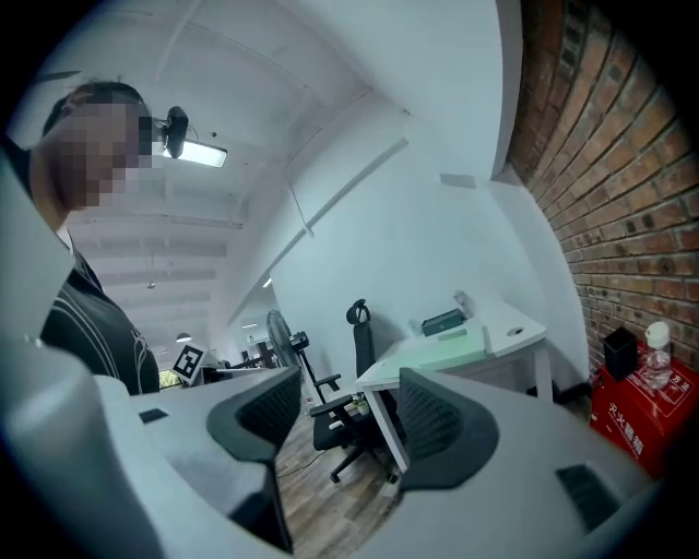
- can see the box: Yes.
